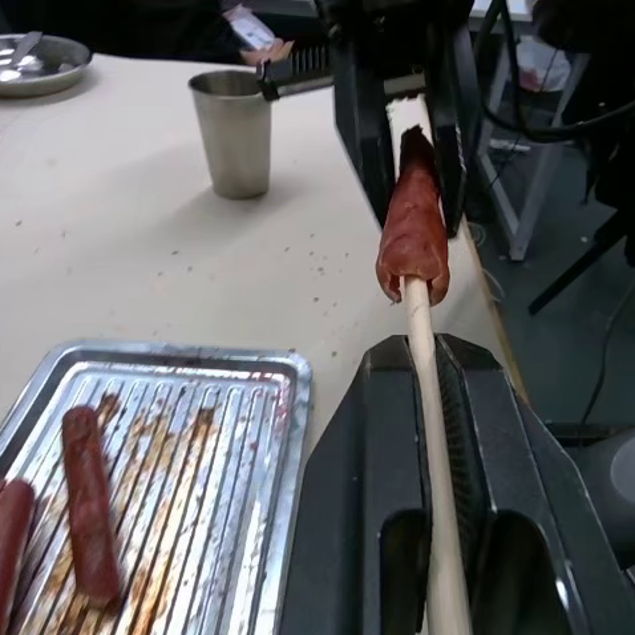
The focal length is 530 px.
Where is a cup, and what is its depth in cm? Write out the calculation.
Location: (234, 113)
Edge pixels: (224, 71), (253, 197)
Apparent size = sqrt((253 - 224)^2 + (197 - 71)^2) = 129 px
Actual size: about 10.3 cm
Distance from the camera = focal length * actual size / apparent size = 530 * 10.3 / 129 = 42.3 cm
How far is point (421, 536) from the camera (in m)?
0.060
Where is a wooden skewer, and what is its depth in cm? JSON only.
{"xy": [447, 607], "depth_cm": 6.0}
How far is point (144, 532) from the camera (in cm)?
21.1
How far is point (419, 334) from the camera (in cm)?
9.8
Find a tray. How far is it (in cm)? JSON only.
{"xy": [205, 424], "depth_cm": 25.1}
